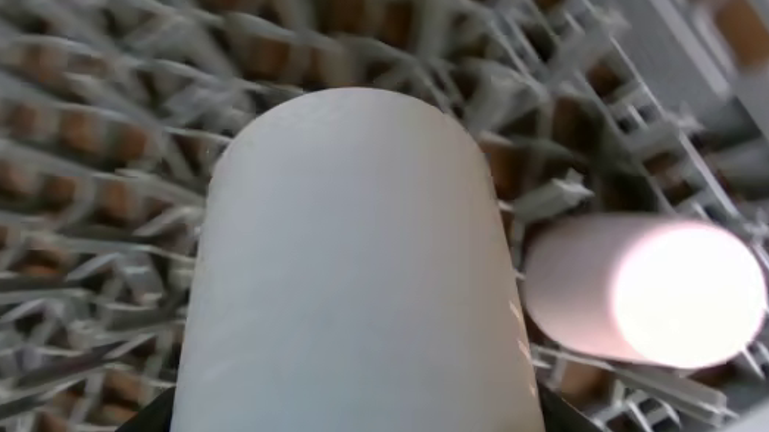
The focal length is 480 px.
A ruler laid along the pink cup at column 644, row 288 would read about 108 mm.
From the camera's viewpoint, the farther of the grey dishwasher rack and the pale green cup at column 350, row 296 is the grey dishwasher rack.
The estimated width of the pink cup at column 644, row 288 is 59 mm.
